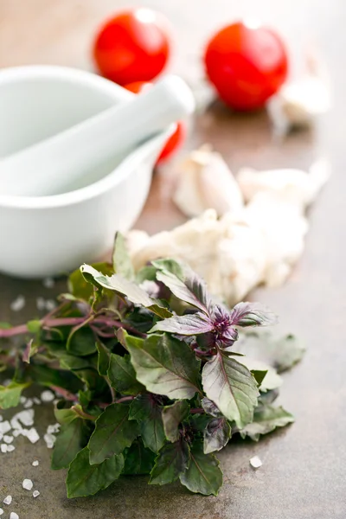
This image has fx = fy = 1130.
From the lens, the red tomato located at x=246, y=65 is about 0.514 meters away.
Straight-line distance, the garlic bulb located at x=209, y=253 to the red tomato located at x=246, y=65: 0.118 meters.
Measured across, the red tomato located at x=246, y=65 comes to 0.040 meters.
